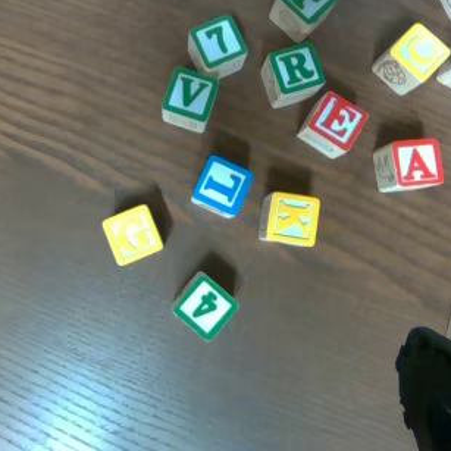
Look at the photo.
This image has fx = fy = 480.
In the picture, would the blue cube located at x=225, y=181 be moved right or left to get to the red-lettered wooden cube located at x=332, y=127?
Right.
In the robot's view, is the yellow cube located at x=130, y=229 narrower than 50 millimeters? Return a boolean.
True
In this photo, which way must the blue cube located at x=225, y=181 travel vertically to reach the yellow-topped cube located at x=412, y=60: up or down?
Up.
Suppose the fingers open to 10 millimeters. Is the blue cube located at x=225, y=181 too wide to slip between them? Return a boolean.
True
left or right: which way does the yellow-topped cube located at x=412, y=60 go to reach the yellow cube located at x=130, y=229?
Left.
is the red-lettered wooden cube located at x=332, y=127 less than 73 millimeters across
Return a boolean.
True
